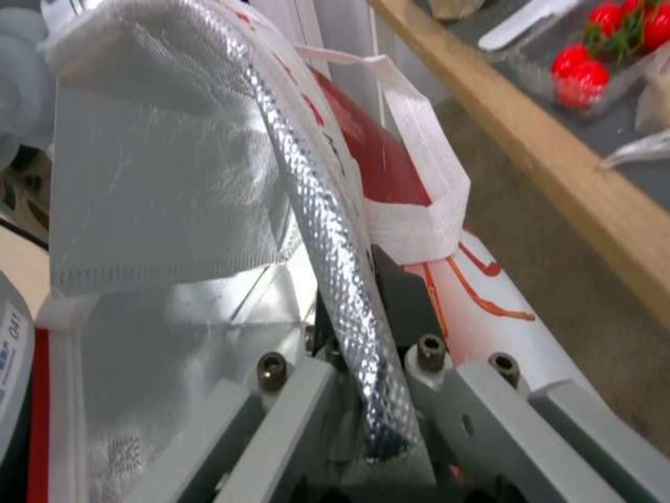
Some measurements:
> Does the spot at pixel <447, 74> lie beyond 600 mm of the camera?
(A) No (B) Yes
A
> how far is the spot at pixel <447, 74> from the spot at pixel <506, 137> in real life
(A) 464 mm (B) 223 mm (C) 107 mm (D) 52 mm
C
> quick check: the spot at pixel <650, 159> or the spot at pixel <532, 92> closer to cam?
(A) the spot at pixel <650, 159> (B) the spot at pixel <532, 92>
A
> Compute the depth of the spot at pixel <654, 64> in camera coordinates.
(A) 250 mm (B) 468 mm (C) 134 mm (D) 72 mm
A
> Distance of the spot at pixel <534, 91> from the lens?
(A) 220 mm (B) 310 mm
B
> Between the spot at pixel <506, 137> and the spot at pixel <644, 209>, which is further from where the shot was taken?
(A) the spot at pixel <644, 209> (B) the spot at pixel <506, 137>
B
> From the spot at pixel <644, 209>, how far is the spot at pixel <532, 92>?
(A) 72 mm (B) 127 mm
B
